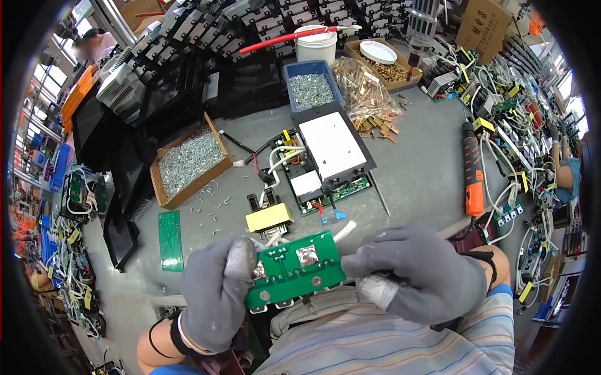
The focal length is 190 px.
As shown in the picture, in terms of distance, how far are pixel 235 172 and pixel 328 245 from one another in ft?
0.820

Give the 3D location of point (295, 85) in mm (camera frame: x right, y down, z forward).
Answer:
(-10, -206, 353)

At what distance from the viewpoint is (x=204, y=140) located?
0.354 m

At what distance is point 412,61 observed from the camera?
0.224 metres

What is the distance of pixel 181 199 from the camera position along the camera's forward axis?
312 mm

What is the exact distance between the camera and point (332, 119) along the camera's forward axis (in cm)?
25.7

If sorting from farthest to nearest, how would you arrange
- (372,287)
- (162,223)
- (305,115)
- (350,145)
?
(162,223) > (305,115) > (350,145) > (372,287)

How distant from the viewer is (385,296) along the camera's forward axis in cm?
10.3

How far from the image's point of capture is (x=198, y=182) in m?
0.318

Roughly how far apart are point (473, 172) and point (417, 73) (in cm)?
27.5

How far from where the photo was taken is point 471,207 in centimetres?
26.9

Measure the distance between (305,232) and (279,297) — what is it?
17.1cm

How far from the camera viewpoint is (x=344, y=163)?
0.787ft

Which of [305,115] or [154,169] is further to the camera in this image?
[154,169]

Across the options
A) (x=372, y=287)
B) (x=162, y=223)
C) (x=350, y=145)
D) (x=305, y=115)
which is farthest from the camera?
(x=162, y=223)

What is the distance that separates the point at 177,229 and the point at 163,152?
0.571 feet

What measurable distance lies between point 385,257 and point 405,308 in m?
0.039

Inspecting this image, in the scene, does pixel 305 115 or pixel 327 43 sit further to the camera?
pixel 327 43

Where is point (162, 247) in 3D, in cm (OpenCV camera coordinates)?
(-28.4, 12.5, 30.6)

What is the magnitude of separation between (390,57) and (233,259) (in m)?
0.532

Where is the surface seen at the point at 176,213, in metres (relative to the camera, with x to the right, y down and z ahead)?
(-0.250, 0.055, 0.325)

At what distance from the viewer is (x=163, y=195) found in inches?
12.46

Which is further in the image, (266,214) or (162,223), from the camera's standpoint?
(162,223)
